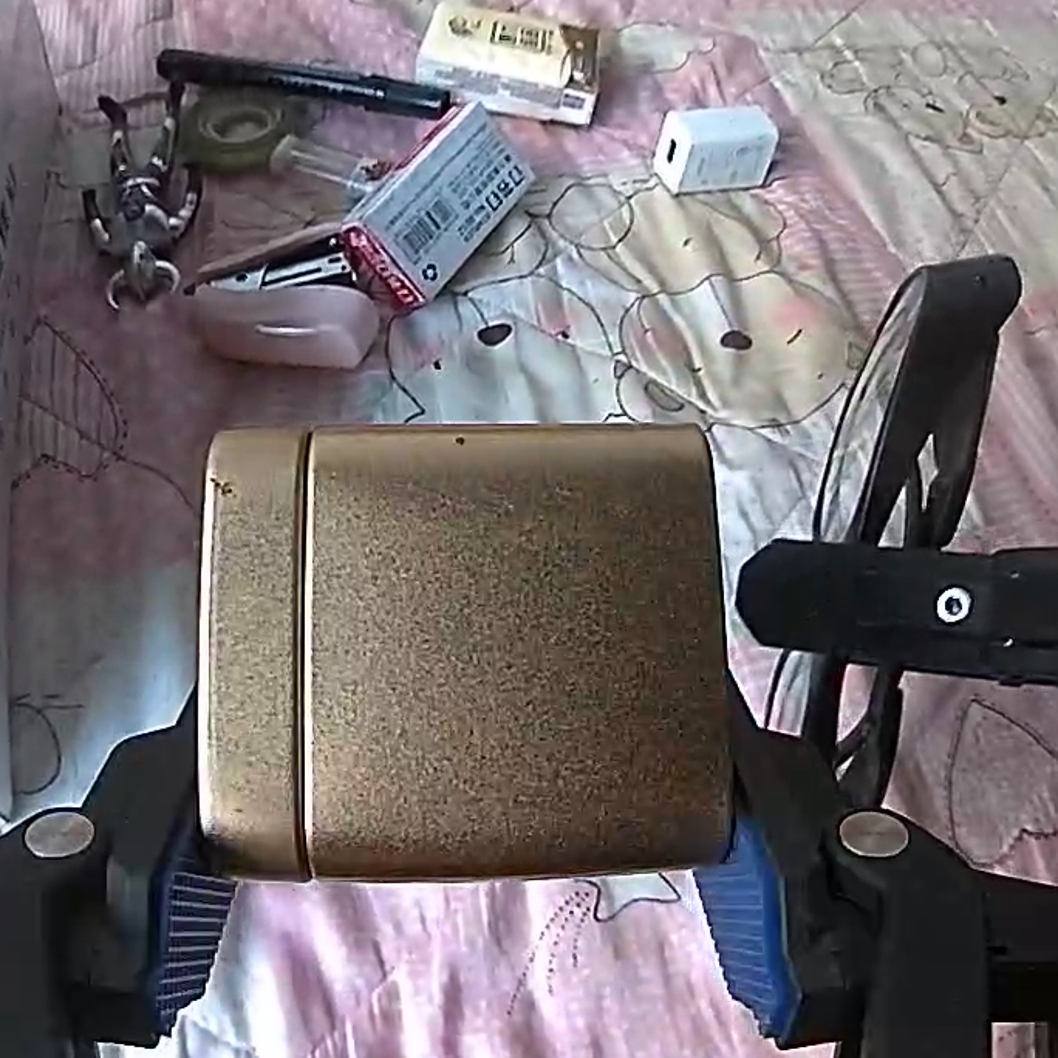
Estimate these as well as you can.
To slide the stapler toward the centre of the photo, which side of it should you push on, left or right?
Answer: left
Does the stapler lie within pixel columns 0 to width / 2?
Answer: yes
